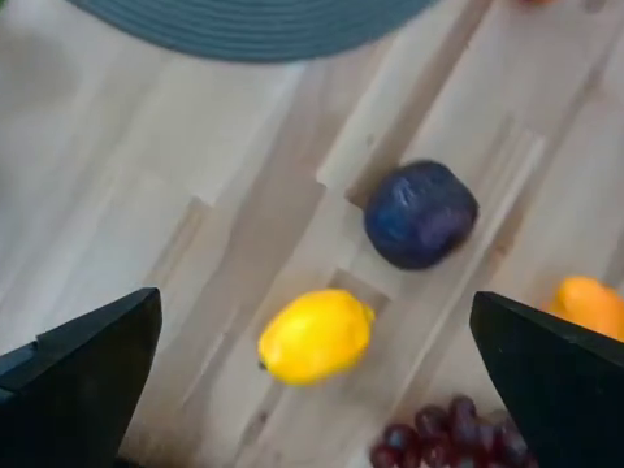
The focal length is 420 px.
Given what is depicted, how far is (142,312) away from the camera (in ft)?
0.297

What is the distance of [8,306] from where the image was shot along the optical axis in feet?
0.732

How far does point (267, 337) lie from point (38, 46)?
20.2 cm

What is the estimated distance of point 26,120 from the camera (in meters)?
0.220

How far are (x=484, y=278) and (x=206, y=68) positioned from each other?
0.752ft

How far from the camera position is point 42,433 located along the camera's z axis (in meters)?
0.059

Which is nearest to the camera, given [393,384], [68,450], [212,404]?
[68,450]

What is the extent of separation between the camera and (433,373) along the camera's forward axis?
296mm

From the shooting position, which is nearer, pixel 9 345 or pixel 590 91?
pixel 9 345

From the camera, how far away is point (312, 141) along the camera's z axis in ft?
0.856

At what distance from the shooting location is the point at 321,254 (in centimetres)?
26.8

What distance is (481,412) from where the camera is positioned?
308 mm

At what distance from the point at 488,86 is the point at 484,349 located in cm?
23.6

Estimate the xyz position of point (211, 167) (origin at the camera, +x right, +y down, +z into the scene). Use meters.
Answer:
(-0.060, -0.040, 0.246)

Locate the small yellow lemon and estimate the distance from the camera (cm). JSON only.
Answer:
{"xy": [313, 337], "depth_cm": 22.8}

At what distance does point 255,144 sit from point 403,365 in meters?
0.176

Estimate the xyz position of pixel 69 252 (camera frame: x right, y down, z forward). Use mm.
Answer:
(-137, 11, 230)

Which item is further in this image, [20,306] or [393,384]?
[393,384]
